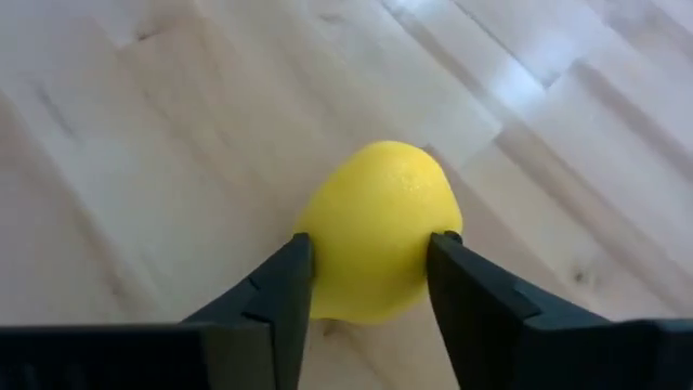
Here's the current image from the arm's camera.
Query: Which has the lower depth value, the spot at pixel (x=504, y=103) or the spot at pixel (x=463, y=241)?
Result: the spot at pixel (x=463, y=241)
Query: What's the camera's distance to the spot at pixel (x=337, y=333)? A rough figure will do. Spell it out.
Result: thirteen centimetres
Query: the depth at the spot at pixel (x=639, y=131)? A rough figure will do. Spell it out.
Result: twenty centimetres
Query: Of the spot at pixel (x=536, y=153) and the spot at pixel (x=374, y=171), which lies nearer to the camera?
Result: the spot at pixel (x=374, y=171)
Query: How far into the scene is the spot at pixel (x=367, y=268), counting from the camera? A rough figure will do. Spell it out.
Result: ten centimetres
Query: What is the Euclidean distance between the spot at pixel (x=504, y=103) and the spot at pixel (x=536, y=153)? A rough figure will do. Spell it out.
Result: three centimetres
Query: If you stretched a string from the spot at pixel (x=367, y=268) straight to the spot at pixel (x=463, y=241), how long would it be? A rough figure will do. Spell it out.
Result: seven centimetres
